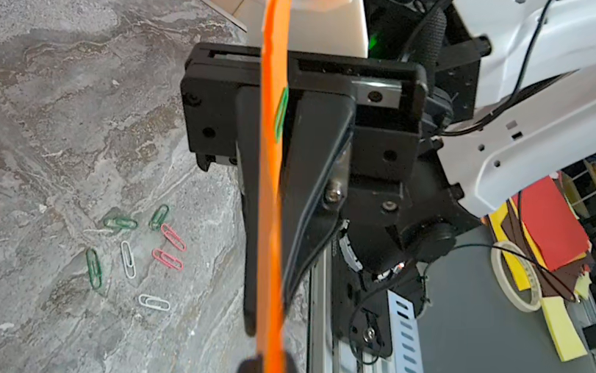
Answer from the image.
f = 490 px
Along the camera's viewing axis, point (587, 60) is 31.9 cm out.
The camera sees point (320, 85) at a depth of 19.0 cm.
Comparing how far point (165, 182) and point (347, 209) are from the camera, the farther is point (165, 182).
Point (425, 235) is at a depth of 48.1 cm.
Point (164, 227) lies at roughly 41.2 cm from the camera.
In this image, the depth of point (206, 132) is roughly 21.4 cm.
